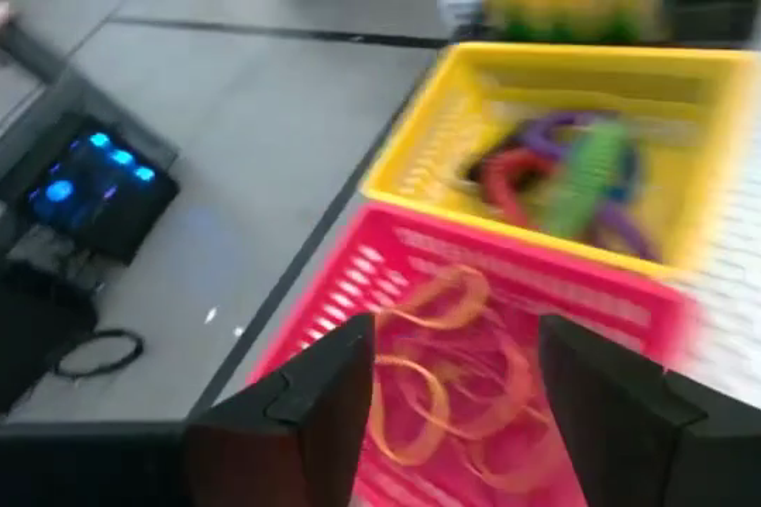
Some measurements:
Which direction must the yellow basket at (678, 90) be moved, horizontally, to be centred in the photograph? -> left
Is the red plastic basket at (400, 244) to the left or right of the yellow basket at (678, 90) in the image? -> left
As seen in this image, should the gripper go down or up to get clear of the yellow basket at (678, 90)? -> down
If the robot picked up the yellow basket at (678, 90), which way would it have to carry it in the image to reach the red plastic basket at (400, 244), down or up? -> down
